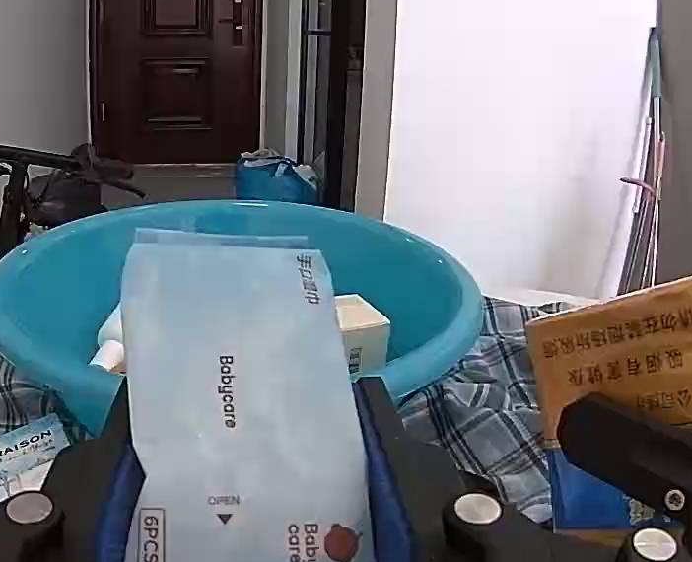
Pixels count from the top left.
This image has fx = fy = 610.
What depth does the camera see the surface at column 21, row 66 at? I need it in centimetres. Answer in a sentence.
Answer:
Measured from the camera, the surface at column 21, row 66 is 213.9 centimetres away.
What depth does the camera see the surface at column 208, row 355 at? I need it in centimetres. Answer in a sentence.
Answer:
Measured from the camera, the surface at column 208, row 355 is 10.6 centimetres away.
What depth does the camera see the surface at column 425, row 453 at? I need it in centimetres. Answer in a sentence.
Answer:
Measured from the camera, the surface at column 425, row 453 is 9.9 centimetres away.
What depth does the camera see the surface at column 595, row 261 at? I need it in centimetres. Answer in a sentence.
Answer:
Measured from the camera, the surface at column 595, row 261 is 203.2 centimetres away.
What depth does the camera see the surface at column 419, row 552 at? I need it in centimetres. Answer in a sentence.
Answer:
Measured from the camera, the surface at column 419, row 552 is 7.8 centimetres away.
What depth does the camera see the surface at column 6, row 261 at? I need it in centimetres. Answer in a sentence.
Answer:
Measured from the camera, the surface at column 6, row 261 is 39.1 centimetres away.
